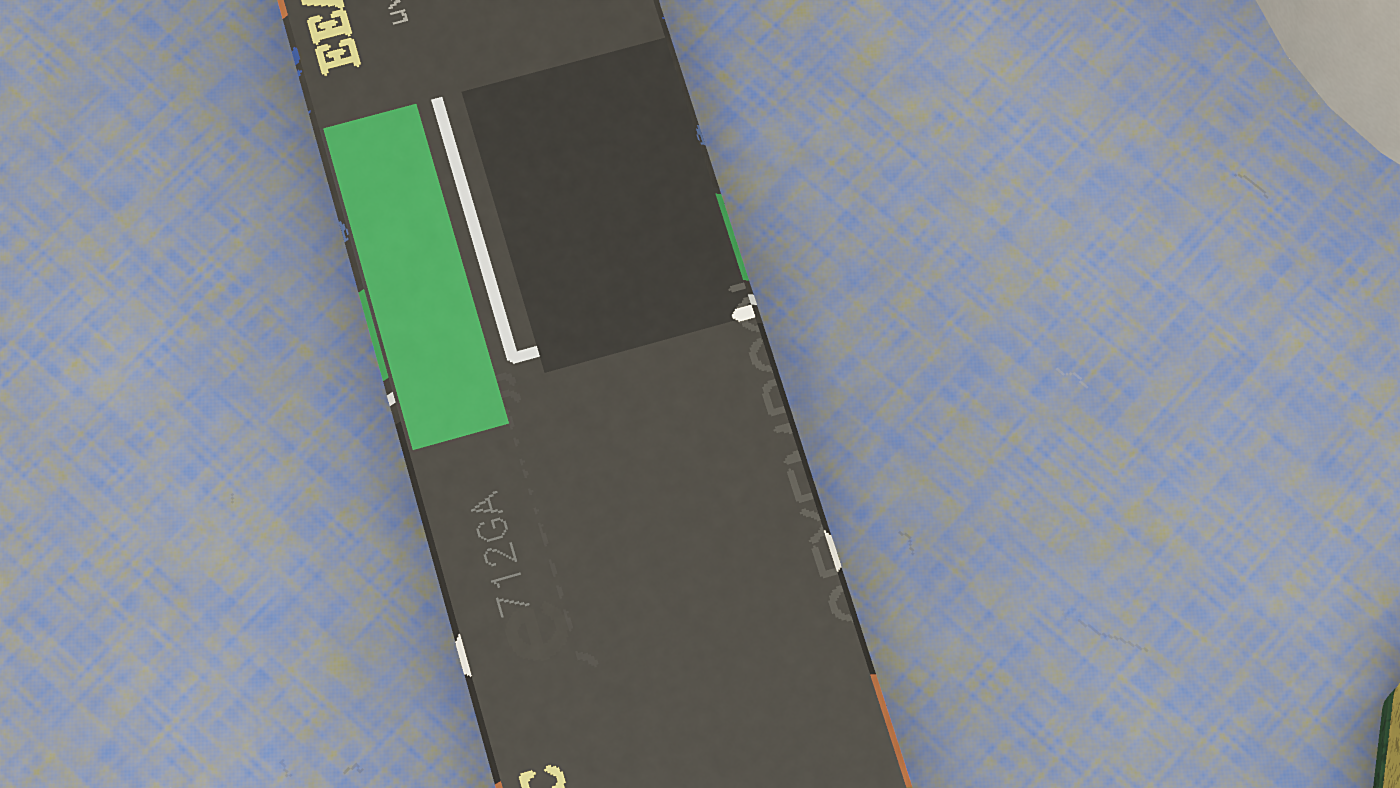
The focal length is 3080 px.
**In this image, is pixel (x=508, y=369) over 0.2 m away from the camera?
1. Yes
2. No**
1

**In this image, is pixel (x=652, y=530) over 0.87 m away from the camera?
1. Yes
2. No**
2

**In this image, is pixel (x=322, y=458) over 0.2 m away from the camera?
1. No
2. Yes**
2

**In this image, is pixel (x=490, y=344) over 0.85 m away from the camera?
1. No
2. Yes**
1

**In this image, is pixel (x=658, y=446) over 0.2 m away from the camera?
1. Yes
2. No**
1

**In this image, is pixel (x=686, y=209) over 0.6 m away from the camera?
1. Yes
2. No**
2

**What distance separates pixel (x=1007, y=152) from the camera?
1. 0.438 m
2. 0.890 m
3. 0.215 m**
1

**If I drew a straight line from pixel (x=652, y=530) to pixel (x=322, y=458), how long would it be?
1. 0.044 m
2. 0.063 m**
2

